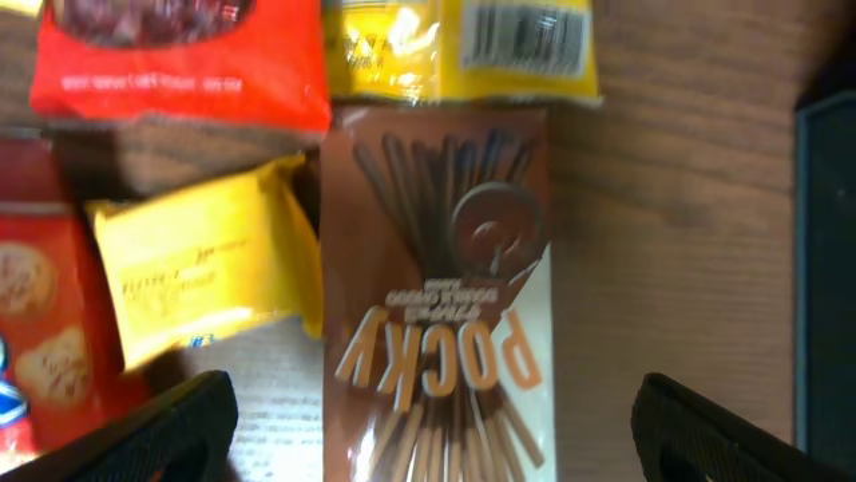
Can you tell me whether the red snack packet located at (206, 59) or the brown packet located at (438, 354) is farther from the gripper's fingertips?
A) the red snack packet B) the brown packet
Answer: A
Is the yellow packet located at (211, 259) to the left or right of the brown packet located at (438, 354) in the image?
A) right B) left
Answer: B
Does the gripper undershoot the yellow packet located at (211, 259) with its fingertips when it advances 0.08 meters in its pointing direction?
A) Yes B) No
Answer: B
